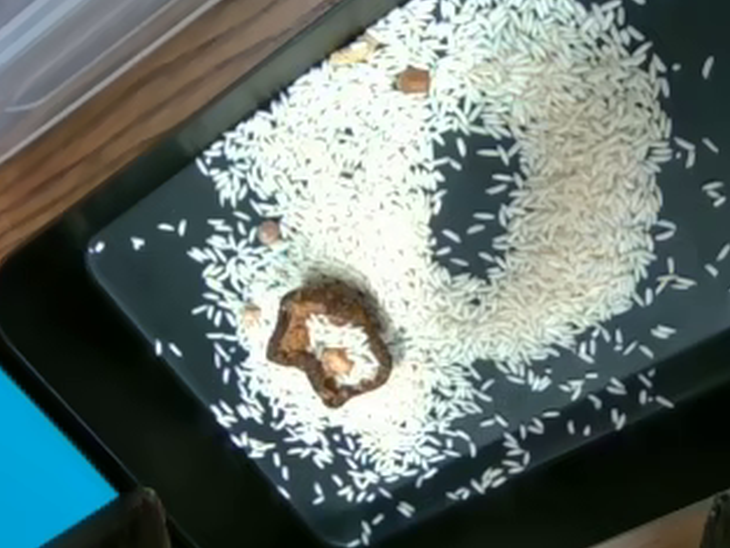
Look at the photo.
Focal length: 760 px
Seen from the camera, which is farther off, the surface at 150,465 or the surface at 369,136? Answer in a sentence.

Of the surface at 150,465 and the surface at 369,136, the more distant from the viewpoint is the surface at 150,465.

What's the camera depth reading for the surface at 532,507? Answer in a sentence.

The distance between the lens and the surface at 532,507 is 0.280 m.

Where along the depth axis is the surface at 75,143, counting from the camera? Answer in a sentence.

Measured from the camera, the surface at 75,143 is 0.275 m away.

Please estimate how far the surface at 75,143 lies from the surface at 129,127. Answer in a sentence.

The surface at 75,143 and the surface at 129,127 sit about 0.022 m from each other.

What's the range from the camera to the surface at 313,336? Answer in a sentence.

In camera coordinates, the surface at 313,336 has a depth of 0.259 m.

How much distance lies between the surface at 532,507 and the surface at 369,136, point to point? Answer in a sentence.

The Euclidean distance from the surface at 532,507 to the surface at 369,136 measures 0.149 m.

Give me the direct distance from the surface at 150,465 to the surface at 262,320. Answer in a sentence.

The surface at 150,465 and the surface at 262,320 are 0.066 m apart.

